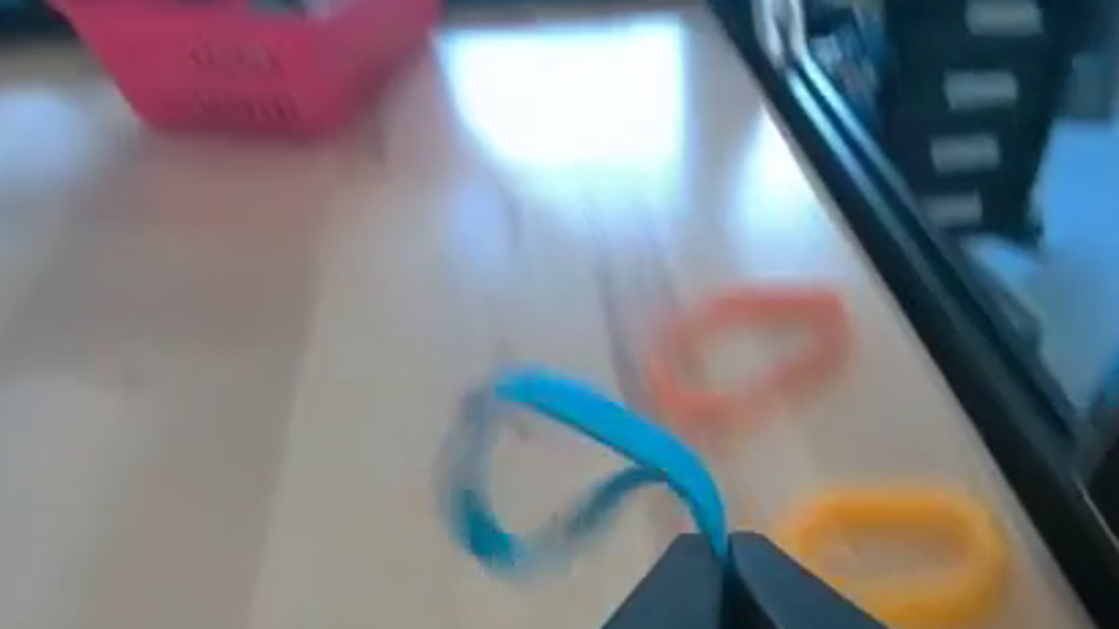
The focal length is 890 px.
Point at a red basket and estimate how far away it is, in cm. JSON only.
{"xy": [225, 67], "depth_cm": 34.5}
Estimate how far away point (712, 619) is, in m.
0.080
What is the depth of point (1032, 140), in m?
0.581
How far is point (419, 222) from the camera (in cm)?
32.4
